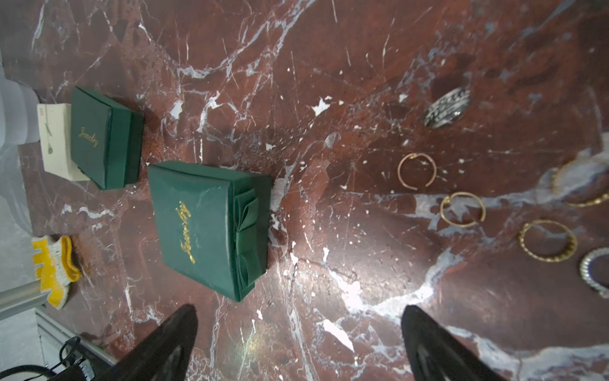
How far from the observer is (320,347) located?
0.17 m

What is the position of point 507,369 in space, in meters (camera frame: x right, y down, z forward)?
(0.118, 0.093, 0.120)

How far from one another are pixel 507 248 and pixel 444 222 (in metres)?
0.03

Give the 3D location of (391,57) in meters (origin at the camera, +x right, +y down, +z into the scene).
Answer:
(0.057, -0.075, 0.129)

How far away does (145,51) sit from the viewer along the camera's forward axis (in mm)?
233

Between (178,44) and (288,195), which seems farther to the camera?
(178,44)

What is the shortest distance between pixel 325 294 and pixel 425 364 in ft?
0.29

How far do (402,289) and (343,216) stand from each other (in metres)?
0.06

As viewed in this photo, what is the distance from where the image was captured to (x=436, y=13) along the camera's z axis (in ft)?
0.39

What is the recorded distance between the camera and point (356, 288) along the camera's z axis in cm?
15.5

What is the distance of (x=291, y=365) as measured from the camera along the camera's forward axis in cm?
18.9

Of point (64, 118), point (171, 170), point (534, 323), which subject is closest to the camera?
point (534, 323)

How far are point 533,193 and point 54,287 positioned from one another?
0.68m

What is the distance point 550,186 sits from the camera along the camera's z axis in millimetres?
105

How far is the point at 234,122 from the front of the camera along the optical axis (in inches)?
7.43

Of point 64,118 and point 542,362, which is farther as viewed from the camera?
point 64,118

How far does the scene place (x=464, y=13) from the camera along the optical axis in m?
0.11
